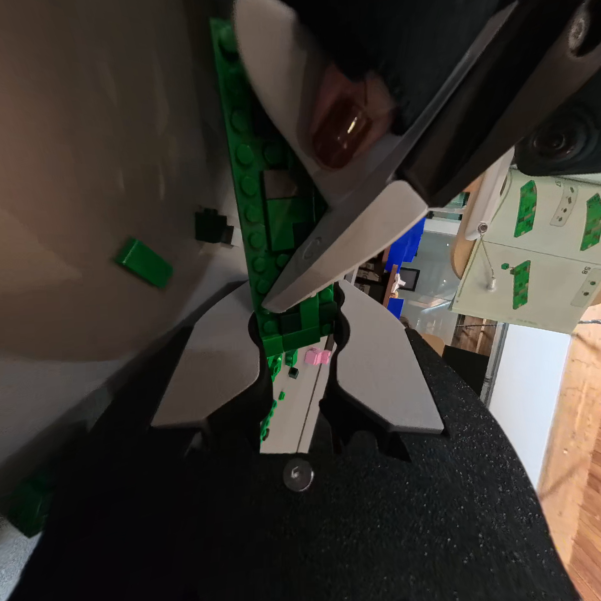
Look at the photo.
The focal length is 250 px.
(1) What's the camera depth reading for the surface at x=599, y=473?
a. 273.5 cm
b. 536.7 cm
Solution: a. 273.5 cm
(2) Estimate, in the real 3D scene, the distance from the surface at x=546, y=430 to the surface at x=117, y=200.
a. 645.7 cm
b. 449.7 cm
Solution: b. 449.7 cm
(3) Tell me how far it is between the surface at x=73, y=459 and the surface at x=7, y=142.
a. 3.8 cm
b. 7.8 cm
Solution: b. 7.8 cm
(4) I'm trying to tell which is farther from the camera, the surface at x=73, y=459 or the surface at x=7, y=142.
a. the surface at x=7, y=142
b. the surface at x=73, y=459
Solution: b. the surface at x=73, y=459
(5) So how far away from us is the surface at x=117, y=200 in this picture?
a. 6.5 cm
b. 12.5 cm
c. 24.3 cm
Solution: a. 6.5 cm
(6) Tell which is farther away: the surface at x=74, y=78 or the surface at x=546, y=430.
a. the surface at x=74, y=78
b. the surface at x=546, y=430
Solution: b. the surface at x=546, y=430
